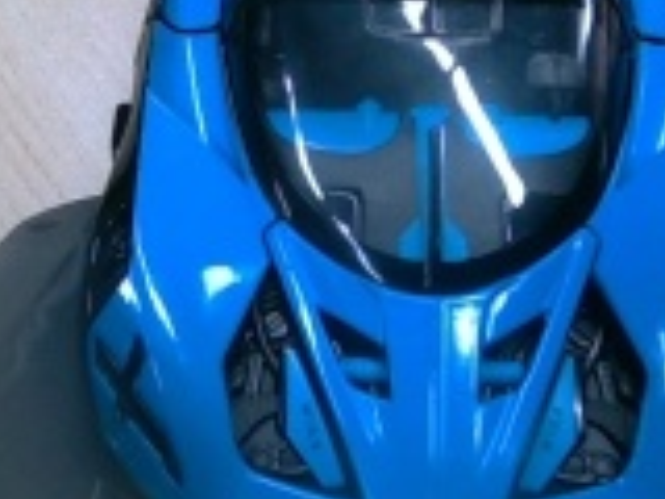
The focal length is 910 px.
> How far apart are the point at (56, 293) and the point at (172, 122) in real space, point to point?
1.9 cm.
> What's the camera depth reading for the point at (288, 330)?
7.5 cm.
> Range to the point at (72, 459)?
7.9 cm.
> Depth estimate for the point at (272, 101), please.
8.0 cm.
> How much distance separates the camera from the point at (172, 122)?
8.2 cm.
> Estimate how far the point at (272, 101) lies from the point at (409, 130) in the physical scene.
1.3 cm.
> Tell me the distance from the viewpoint to the point at (409, 130).
7.8 cm.
